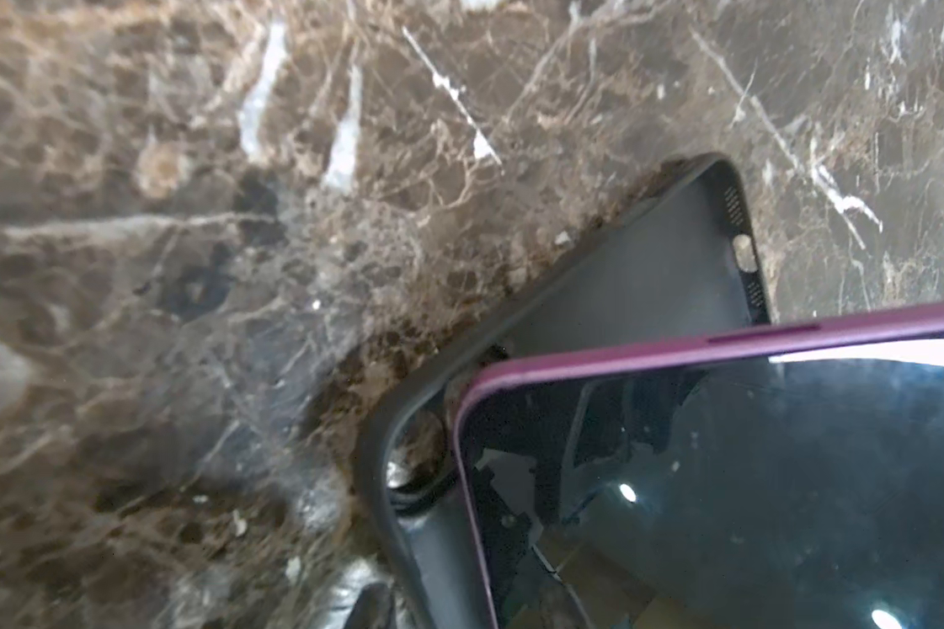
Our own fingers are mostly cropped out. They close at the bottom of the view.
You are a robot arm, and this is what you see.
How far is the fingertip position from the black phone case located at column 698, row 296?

I'd put it at 11.8 centimeters.

